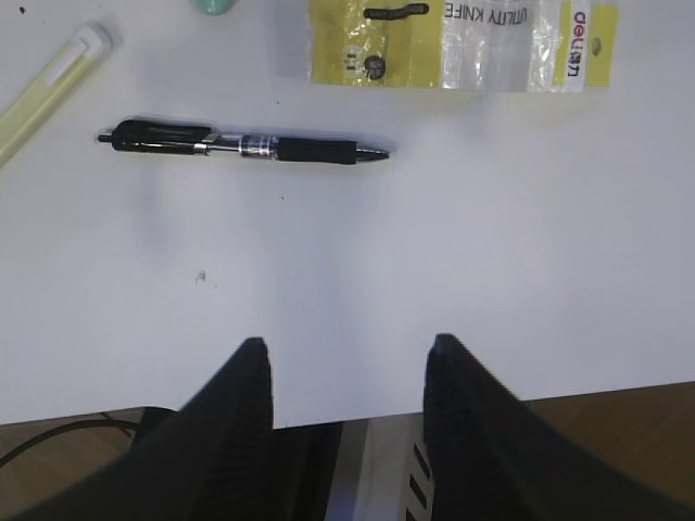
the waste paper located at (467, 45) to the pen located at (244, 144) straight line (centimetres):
11
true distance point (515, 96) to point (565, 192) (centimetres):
5
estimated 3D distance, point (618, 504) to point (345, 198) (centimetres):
22
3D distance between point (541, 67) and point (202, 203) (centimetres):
17
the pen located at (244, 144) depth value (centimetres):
26
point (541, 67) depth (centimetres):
22
